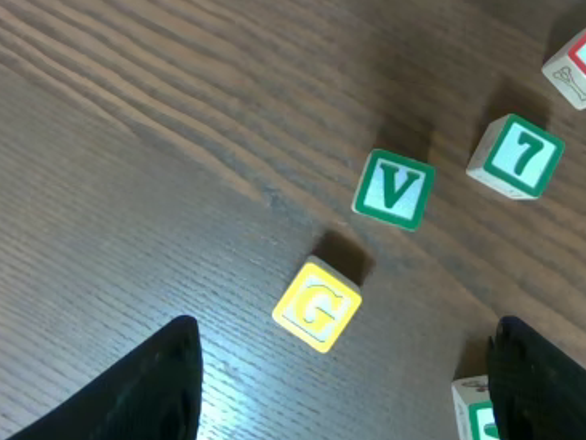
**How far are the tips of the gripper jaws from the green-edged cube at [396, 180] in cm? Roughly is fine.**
14 centimetres

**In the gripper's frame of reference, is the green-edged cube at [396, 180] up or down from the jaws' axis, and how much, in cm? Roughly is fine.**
Down: 4 centimetres

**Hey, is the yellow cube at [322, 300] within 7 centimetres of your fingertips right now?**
No

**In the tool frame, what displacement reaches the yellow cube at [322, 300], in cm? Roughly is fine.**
Left: 1 centimetre, down: 8 centimetres and forward: 11 centimetres

